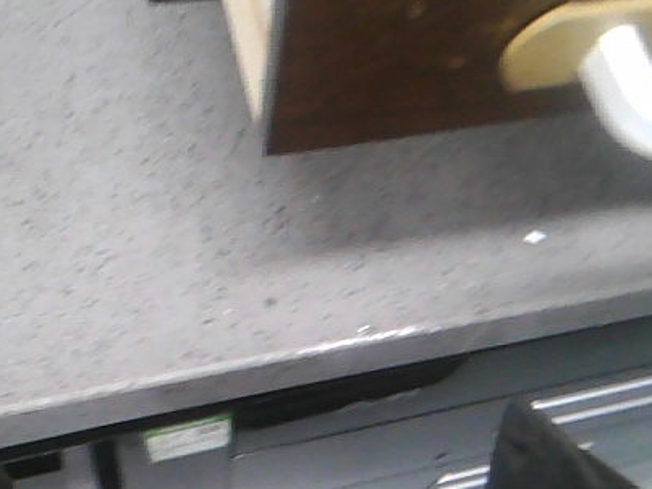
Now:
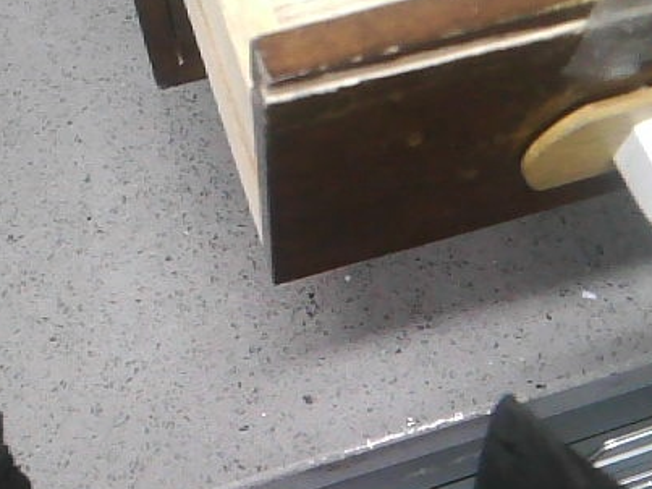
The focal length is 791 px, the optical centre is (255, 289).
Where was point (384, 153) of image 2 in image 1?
[386, 20]
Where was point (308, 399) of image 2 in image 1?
[270, 301]
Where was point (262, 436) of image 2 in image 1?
[224, 330]
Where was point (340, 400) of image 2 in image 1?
[300, 306]
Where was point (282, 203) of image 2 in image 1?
[288, 60]
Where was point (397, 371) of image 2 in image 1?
[355, 285]
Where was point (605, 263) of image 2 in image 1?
[550, 211]
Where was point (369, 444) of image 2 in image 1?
[324, 347]
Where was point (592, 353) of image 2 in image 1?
[534, 287]
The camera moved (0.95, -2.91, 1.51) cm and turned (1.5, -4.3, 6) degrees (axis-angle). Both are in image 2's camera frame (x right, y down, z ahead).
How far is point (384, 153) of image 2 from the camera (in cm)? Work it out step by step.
In image 1: (386, 20)
Lens distortion: small
Without the rotation = (386, 20) rotated by (-1.5, 4.3, -6) degrees = (418, 24)
Shift in y = 24 − 153 = -129 px
Pixels from centre = 24 − 289 = -265 px
Depth = (focal length × move down − pixels from centre × move ahead) ÷ shift = (791 × (-2.91) − (-265) × 1.51) ÷ (-129) = (-2301.81 − (-400.15)) ÷ (-129) = -1901.66 ÷ (-129) = 14.7 cm
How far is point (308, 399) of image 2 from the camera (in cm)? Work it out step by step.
In image 1: (270, 301)
Lens distortion: small
Without the rotation = (270, 301) rotated by (-1.5, 4.3, -6) degrees = (332, 317)
Shift in y = 317 − 399 = -82 px
Pixels from centre = 317 − 289 = 28 px
Depth = (focal length × move down − pixels from centre × move ahead) ÷ shift = (791 × (-2.91) − 28 × 1.51) ÷ (-82) = (-2301.81 − 42.28) ÷ (-82) = -2344.09 ÷ (-82) = 28.6 cm
